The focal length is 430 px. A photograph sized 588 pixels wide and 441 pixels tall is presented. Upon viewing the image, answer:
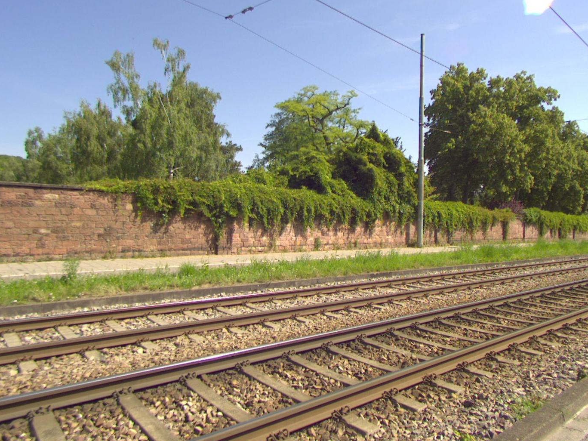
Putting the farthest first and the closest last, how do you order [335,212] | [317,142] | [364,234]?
1. [317,142]
2. [364,234]
3. [335,212]

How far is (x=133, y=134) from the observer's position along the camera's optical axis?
2842cm

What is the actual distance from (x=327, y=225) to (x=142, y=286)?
1226 cm

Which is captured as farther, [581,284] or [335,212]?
[335,212]

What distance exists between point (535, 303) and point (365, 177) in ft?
41.4

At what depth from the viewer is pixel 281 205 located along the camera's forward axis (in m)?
17.3

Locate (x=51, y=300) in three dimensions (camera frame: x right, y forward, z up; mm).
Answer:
(-3961, 6988, -1256)

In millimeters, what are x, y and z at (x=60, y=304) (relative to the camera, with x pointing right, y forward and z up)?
(-3821, 6976, -1315)

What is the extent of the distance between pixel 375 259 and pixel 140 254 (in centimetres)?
741

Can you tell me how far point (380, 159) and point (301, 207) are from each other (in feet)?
22.4

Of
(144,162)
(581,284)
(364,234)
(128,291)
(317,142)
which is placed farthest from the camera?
(317,142)

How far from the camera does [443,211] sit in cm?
2599

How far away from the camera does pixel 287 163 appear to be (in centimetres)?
1953

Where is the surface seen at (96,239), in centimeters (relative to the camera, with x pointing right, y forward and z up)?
(-598, 1291, -53)

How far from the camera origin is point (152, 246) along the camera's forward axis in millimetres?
14000

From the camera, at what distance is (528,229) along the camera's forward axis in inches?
1443

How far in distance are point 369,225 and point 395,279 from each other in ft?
34.3

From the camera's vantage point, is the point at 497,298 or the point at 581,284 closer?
the point at 497,298

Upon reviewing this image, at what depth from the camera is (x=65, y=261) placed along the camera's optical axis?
1200cm

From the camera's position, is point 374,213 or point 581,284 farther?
point 374,213

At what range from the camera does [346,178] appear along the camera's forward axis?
22.3m

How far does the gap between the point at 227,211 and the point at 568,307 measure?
1067cm

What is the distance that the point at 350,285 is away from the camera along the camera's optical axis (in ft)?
33.6
